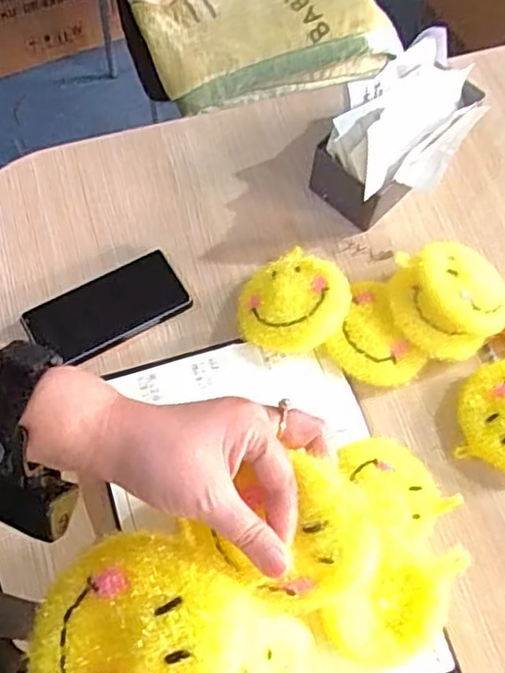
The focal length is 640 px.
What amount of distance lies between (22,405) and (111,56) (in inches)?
64.15

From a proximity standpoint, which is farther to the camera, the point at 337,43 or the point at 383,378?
the point at 337,43

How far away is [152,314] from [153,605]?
0.381 metres

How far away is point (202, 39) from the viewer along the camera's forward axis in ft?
3.740

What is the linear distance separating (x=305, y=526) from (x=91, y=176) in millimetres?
532

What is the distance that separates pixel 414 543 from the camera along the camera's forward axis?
0.569 meters

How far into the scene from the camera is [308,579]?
0.364 m

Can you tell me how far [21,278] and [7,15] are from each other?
3.750 ft

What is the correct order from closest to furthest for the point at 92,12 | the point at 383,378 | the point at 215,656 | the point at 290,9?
the point at 215,656 → the point at 383,378 → the point at 290,9 → the point at 92,12

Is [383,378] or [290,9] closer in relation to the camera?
[383,378]

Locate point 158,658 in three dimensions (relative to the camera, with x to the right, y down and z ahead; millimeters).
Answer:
(-47, 159, 314)

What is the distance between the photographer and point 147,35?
3.710ft

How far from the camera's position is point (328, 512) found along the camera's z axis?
344mm

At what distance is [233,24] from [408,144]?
0.616m

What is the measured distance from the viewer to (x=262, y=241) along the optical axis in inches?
28.48

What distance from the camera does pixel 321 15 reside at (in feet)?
3.911

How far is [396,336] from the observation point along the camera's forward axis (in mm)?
642

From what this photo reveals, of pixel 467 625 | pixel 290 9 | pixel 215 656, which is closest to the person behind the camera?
pixel 215 656

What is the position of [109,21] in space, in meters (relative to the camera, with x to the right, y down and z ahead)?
(-0.371, -0.817, 1.694)

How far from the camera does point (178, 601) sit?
32.4 centimetres

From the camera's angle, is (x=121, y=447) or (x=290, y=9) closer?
(x=121, y=447)

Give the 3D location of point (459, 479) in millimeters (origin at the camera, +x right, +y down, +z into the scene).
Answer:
(202, 140, 629)

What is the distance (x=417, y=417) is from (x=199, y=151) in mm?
390
